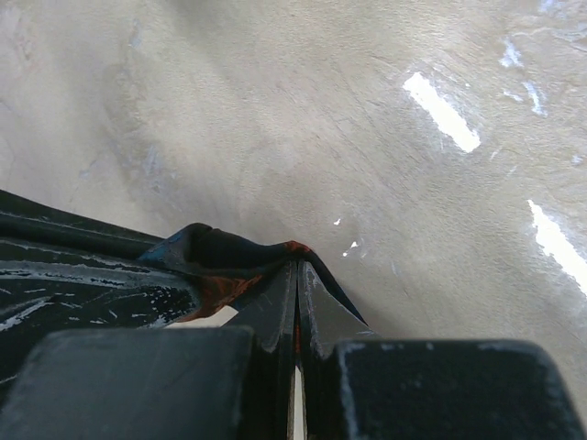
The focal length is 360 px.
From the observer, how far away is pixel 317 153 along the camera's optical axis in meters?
0.152

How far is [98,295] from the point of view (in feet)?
0.294

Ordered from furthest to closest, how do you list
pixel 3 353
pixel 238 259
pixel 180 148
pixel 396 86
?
1. pixel 180 148
2. pixel 396 86
3. pixel 238 259
4. pixel 3 353

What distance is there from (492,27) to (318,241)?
0.100 m

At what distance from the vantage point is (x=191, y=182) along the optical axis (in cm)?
18.3

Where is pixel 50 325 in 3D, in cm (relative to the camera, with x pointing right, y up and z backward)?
(-6.2, -2.5, -8.8)

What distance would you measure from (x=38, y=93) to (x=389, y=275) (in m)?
0.255

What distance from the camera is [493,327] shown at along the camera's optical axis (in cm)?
12.5

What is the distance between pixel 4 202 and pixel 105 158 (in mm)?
133

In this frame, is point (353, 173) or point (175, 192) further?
point (175, 192)

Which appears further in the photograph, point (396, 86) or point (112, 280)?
point (396, 86)

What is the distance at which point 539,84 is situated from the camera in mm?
118

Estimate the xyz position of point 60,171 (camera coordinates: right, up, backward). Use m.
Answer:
(-0.155, 0.035, -0.230)

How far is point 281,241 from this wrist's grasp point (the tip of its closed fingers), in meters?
0.018

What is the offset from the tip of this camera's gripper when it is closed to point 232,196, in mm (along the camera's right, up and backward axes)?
(-31, 32, -22)

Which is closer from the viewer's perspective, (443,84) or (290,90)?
(443,84)

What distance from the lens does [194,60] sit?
0.590ft

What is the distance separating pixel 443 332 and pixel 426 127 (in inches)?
3.00

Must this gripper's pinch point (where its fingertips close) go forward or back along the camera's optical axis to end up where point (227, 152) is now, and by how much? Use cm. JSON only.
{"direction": "forward", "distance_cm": 2.3}

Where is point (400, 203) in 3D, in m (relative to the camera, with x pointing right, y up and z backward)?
(0.038, 0.009, -0.138)

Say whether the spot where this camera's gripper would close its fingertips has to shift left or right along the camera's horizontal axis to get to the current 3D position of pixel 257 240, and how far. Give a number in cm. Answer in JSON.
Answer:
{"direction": "left", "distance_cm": 1.9}

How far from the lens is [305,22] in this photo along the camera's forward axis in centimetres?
15.3

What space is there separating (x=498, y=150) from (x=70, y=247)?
0.135 meters

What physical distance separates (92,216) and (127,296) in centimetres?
15.0

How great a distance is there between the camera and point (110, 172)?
209 mm

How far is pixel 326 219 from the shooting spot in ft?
0.497

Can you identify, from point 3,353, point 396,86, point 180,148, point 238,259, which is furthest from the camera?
point 180,148
